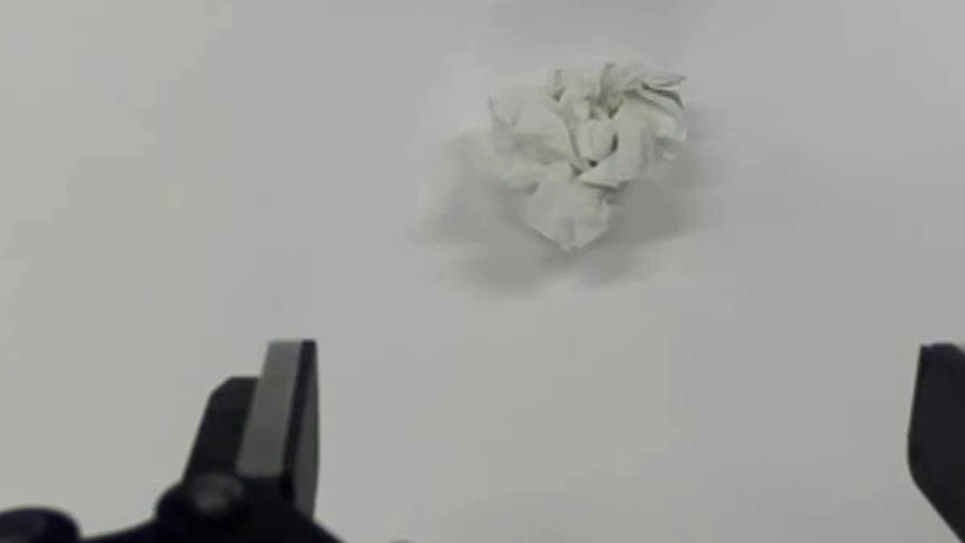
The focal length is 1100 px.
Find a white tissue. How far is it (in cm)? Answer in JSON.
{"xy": [584, 128], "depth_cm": 25.1}
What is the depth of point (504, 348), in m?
0.30
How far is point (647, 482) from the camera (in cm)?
30.8
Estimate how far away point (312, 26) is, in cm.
27.5
